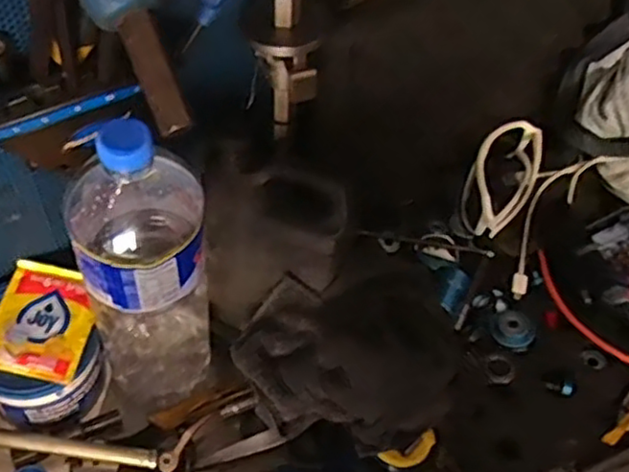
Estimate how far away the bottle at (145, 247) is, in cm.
51.2
